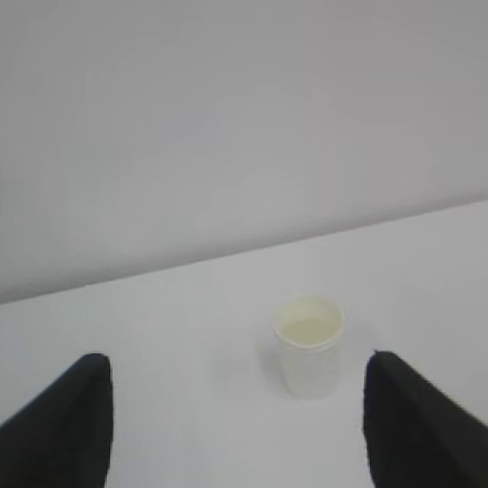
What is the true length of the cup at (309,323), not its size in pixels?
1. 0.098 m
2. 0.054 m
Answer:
1
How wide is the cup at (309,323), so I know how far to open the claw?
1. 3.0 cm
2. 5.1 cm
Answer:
2
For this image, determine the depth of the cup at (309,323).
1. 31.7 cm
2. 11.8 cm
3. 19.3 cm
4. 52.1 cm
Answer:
4
